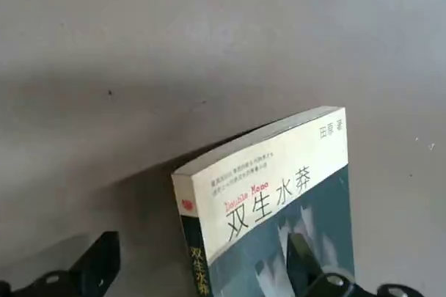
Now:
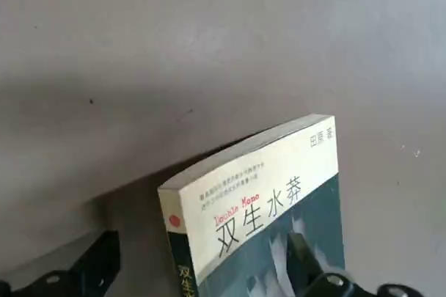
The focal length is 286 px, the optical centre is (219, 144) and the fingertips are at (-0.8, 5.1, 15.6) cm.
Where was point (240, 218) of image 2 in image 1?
[249, 204]
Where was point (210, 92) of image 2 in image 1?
[222, 85]
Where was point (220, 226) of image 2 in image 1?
[230, 212]
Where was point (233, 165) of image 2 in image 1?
[244, 154]
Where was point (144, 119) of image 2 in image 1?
[159, 110]
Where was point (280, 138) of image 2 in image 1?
[289, 128]
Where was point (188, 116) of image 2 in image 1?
[200, 107]
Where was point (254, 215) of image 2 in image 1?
[263, 203]
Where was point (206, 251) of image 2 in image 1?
[217, 234]
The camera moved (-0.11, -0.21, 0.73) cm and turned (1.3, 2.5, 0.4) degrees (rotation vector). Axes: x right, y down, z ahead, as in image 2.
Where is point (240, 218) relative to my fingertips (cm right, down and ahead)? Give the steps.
Match in image 1: (249, 204)
Lens distortion: small
Corrected for the turn = (249, 204) rotated by (-1.3, -2.5, -0.4) degrees = (237, 210)
Shift in y = 210 − 218 = -8 px, too small to triangulate
Depth ≈ 15.9 cm
Right of the camera = (x − centre x) × depth ÷ focal length = (240 − 219) × 15.9 ÷ 286 = 1.2 cm
Down from the camera = (y − centre y) × depth ÷ focal length = (218 − 144) × 15.9 ÷ 286 = 4.1 cm
Offset = (right, down, depth) − fingertips = (1.2, 4.1, 15.9) − (-0.8, 5.1, 15.6) = (2.0, -1.0, 0.3) cm
Between the fingers? yes
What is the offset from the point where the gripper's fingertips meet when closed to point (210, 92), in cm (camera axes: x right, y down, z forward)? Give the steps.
Match in image 1: (222, 85)
Lens distortion: small
Corrected for the turn = (222, 85) rotated by (-1.3, -2.5, -0.4) degrees = (209, 92)
Shift in x = 209 − 210 = -1 px, too small to triangulate
Depth ≈ 18.2 cm
Right of the camera = (x − centre x) × depth ÷ focal length = (210 − 219) × 18.2 ÷ 286 = -0.6 cm
Down from the camera = (y − centre y) × depth ÷ focal length = (92 − 144) × 18.2 ÷ 286 = -3.3 cm
Offset = (right, down, depth) − fingertips = (-0.6, -3.3, 18.2) − (-0.8, 5.1, 15.6) = (0.2, -8.4, 2.6) cm
Between the fingers? no
